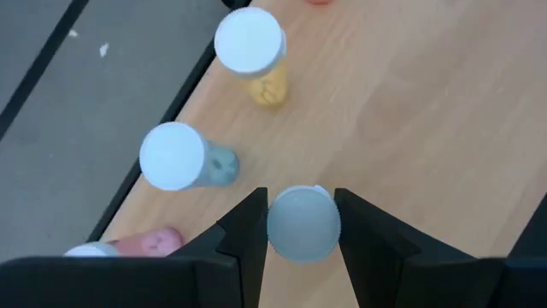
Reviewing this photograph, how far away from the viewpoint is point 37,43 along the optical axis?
120.9 centimetres

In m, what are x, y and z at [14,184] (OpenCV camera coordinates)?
(-1.096, 0.117, 1.151)

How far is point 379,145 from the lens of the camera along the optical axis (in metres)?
0.15

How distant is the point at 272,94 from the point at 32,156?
1.43 m

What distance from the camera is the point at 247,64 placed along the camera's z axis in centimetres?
10.4

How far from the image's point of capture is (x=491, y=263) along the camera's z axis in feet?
0.12

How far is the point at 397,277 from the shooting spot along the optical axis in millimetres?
61

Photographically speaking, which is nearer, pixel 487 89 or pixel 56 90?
pixel 487 89

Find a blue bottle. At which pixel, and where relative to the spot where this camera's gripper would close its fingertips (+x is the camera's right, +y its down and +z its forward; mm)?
(184, 158), offset (-43, -18, -9)

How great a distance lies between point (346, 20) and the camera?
0.529ft

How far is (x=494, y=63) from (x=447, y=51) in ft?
0.08

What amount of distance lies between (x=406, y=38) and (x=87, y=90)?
134.3 cm

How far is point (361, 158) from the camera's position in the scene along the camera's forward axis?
15.2cm

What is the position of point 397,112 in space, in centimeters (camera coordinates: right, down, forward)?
(6.8, -2.4, 15.3)

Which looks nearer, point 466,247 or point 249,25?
point 249,25

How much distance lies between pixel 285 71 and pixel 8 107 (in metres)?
1.56

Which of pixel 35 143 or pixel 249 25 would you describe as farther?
pixel 35 143

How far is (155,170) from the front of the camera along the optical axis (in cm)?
10.0
